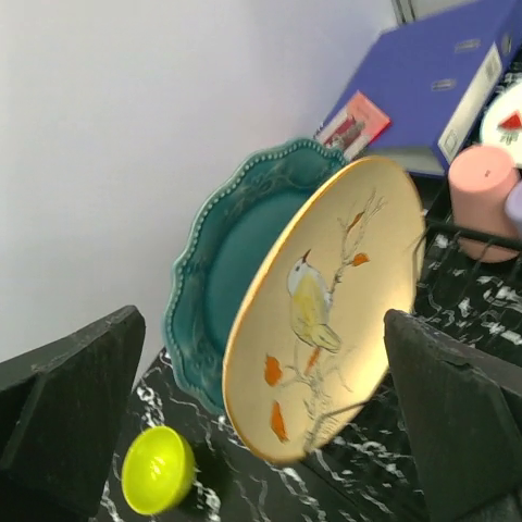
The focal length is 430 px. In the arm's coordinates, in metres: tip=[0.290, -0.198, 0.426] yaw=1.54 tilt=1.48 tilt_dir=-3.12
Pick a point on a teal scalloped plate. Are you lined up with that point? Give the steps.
Teal scalloped plate: at (237, 225)
Where the gripper would land if lowered straight down: (462, 475)
Offset right in the image ≈ -0.054 m
Offset up in the image ≈ 0.105 m
Image right, in the arm's axes = (cos(yaw), sin(yaw)) = (cos(1.54), sin(1.54)) = (0.031, 1.000)
Image up, in the arm's axes = (-sin(yaw), cos(yaw)) = (-1.000, 0.031)
Move = offset right × image right + offset up × image up = -0.054 × (0.031, 1.000) + 0.105 × (-1.000, 0.031) = (-0.107, -0.051) m
Goal = tip + move = (0.290, -0.198) + (-0.107, -0.051) = (0.183, -0.249) m
Distance to move = √((-0.107)² + (-0.051)²) = 0.119 m
Lined up (within 0.02 m)? 0.119 ≥ 0.02, so no
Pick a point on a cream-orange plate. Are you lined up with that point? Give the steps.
Cream-orange plate: at (305, 358)
Where the gripper would land if lowered straight down: (462, 475)
Offset right in the image ≈ -0.045 m
Offset up in the image ≈ 0.041 m
Image right, in the arm's axes = (cos(yaw), sin(yaw)) = (cos(1.54), sin(1.54)) = (0.031, 1.000)
Image up, in the arm's axes = (-sin(yaw), cos(yaw)) = (-1.000, 0.031)
Move = offset right × image right + offset up × image up = -0.045 × (0.031, 1.000) + 0.041 × (-1.000, 0.031) = (-0.042, -0.044) m
Goal = tip + move = (0.290, -0.198) + (-0.042, -0.044) = (0.248, -0.242) m
Distance to move = √((-0.042)² + (-0.044)²) = 0.061 m
Lined up (within 0.02 m)? 0.061 ≥ 0.02, so no
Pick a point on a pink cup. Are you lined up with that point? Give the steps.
Pink cup: at (483, 174)
Where the gripper would land if lowered straight down: (462, 475)
Offset right in the image ≈ 0.105 m
Offset up in the image ≈ 0.253 m
Image right, in the arm's axes = (cos(yaw), sin(yaw)) = (cos(1.54), sin(1.54)) = (0.031, 1.000)
Image up, in the arm's axes = (-sin(yaw), cos(yaw)) = (-1.000, 0.031)
Move = offset right × image right + offset up × image up = 0.105 × (0.031, 1.000) + 0.253 × (-1.000, 0.031) = (-0.250, 0.113) m
Goal = tip + move = (0.290, -0.198) + (-0.250, 0.113) = (0.040, -0.085) m
Distance to move = √((-0.250)² + 0.113²) = 0.274 m
Lined up (within 0.02 m)? 0.274 ≥ 0.02, so no
